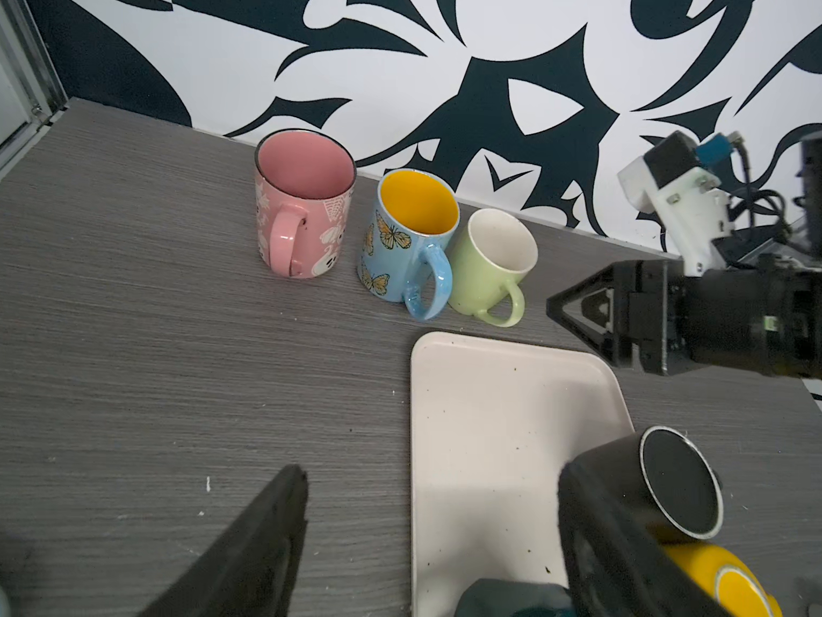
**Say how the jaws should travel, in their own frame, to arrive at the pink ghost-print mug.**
left 0.101 m, up 0.004 m and forward 0.237 m

